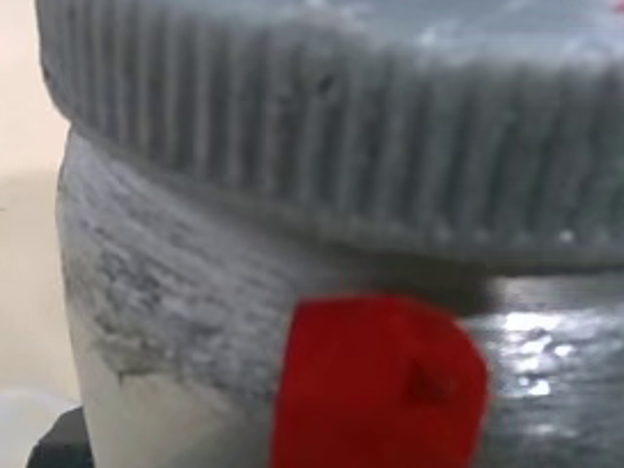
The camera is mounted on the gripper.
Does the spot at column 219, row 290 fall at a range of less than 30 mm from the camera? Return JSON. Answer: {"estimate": false}
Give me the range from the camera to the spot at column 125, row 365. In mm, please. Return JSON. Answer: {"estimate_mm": 56}
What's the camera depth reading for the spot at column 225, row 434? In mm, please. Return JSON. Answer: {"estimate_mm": 54}
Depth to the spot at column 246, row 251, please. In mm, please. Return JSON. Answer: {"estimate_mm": 53}
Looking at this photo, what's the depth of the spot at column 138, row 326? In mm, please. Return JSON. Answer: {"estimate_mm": 56}
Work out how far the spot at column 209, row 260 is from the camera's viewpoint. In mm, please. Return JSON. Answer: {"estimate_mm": 54}
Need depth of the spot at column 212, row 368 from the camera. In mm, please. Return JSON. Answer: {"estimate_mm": 54}
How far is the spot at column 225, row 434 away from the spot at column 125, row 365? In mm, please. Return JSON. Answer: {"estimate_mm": 8}
